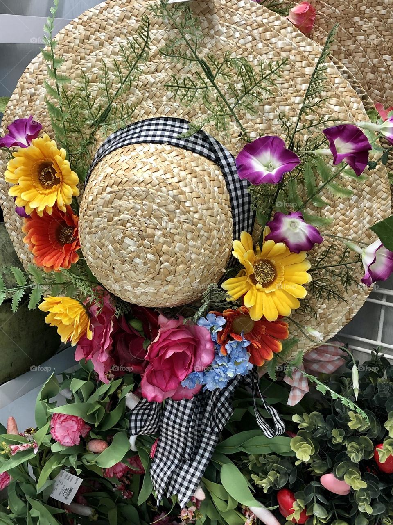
(1) I'm trying to figure out if the price tag or the yellow gerbera daisy at (268,277) is closer to the camera. Which?
Solution: The yellow gerbera daisy.
(2) How far apart, point to point, are the price tag at (65,487) and the pink silk rose at (99,338) in mm? A rough figure will do.
Solution: ~224 millimeters.
(3) The pink silk rose at (99,338) — depth in mm? A rough figure will do.
Solution: ~759 millimeters.
